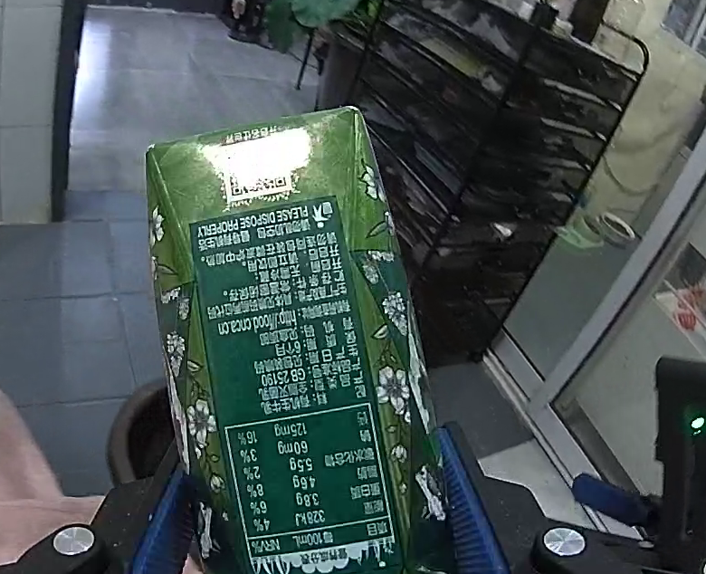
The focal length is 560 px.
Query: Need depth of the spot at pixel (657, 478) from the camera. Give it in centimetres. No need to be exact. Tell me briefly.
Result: It's 106 centimetres away.
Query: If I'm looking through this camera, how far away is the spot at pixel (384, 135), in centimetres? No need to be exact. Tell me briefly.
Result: It's 121 centimetres away.
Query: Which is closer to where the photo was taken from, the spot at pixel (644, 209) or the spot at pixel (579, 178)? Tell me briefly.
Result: That's the spot at pixel (579, 178).
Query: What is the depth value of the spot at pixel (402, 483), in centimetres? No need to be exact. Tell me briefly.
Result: Depth: 10 centimetres.
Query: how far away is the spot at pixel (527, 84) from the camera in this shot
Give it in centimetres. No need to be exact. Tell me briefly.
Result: About 87 centimetres.
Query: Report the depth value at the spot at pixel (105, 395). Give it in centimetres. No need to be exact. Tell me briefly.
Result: Roughly 99 centimetres from the viewpoint.
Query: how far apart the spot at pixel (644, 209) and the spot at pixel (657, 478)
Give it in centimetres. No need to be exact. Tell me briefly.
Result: About 181 centimetres apart.
